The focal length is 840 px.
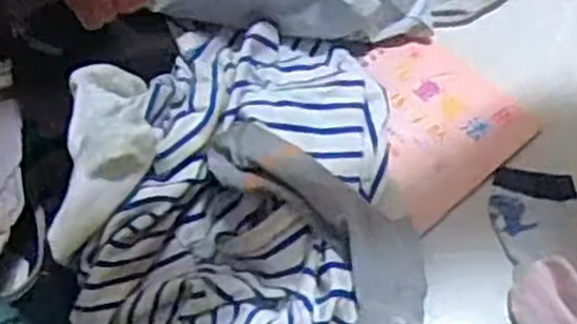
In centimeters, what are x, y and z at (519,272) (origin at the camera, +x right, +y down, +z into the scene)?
(15.3, 7.3, 56.7)

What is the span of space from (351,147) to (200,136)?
11.5 cm

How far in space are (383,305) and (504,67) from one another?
0.230 metres

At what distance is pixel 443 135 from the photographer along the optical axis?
620 mm

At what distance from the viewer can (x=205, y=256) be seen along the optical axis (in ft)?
1.833

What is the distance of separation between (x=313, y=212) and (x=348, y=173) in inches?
2.53

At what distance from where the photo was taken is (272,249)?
0.534 m

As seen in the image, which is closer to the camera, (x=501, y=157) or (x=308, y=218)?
(x=308, y=218)

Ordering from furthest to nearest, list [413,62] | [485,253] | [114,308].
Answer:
[413,62]
[485,253]
[114,308]

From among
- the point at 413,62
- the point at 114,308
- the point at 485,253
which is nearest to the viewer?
the point at 114,308

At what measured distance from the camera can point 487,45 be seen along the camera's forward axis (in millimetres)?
667

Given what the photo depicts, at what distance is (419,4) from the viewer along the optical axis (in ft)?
2.149

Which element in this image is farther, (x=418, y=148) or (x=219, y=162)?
(x=418, y=148)

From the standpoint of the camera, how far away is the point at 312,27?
0.648m

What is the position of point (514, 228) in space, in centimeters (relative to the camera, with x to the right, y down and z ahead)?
(15.3, 4.5, 57.9)

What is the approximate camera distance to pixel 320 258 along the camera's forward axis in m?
0.527

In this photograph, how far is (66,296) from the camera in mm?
544

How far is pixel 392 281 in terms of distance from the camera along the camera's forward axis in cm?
54.4

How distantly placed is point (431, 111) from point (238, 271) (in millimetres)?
194

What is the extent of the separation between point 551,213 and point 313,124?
17.4 centimetres

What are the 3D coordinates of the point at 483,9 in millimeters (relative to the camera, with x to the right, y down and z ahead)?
(152, -120, 676)

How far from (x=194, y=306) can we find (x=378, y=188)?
158 millimetres
